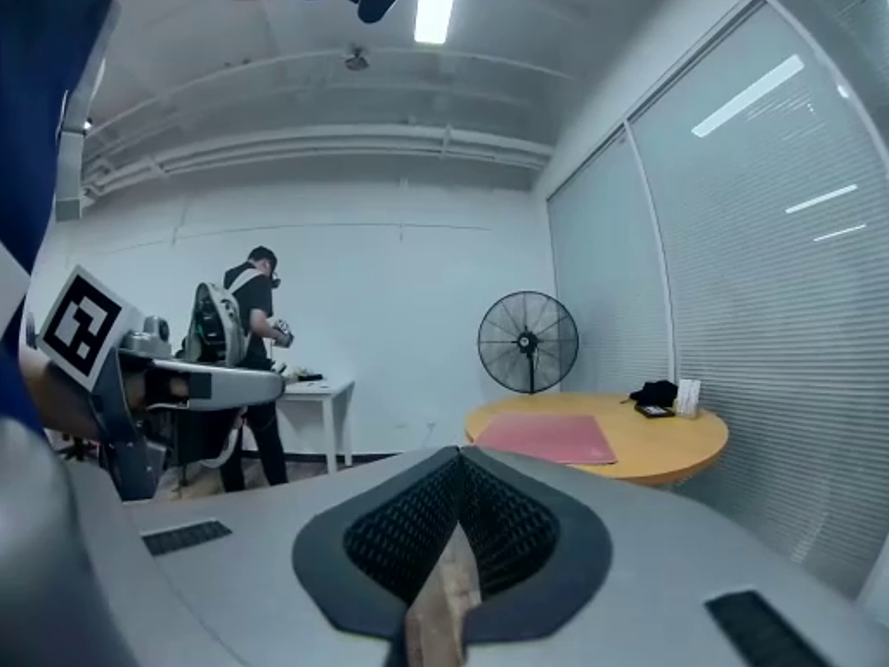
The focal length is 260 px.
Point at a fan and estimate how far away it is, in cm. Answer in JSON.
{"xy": [529, 335], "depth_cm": 189.1}
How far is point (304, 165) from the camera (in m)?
2.058
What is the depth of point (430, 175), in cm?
229.4
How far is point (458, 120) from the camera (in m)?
2.186
